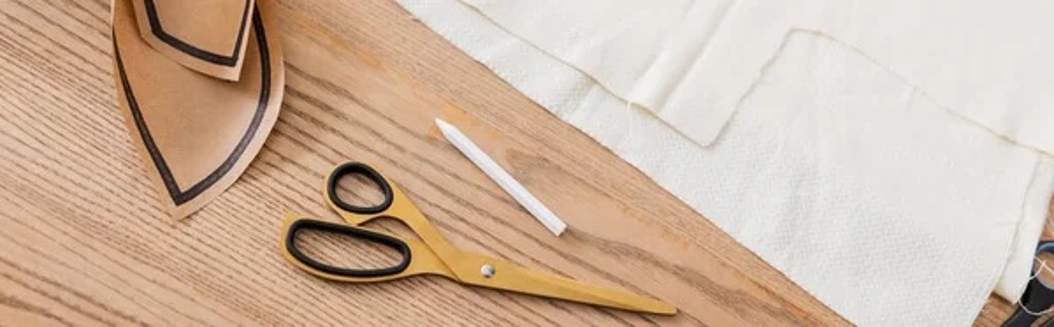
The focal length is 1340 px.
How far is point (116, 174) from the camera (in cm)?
71.4
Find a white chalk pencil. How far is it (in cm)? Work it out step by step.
Pixel: (501, 178)
Opposite edges: (436, 118), (563, 231)
Size in pixels = √((563 - 436)² + (231 - 118)²) = 170 px
Real size ≈ 9.2 cm
Distance = focal length · real size / size in pixels = 1340 · 9.2 / 170 = 72.5 cm
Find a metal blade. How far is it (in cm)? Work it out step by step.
Pixel: (548, 285)
Opposite edges: (450, 262), (675, 312)
Size in pixels = √((675 - 450)² + (312 - 262)²) = 230 px
Real size ≈ 12.1 cm
Distance = focal length · real size / size in pixels = 1340 · 12.1 / 230 = 70.5 cm
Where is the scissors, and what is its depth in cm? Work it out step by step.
Pixel: (436, 250)
Opposite edges: (292, 215), (671, 313)
Size in pixels = √((671 - 292)² + (313 - 215)²) = 391 px
Real size ≈ 20.6 cm
Distance = focal length · real size / size in pixels = 1340 · 20.6 / 391 = 70.6 cm
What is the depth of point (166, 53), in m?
0.733
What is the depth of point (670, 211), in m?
0.738
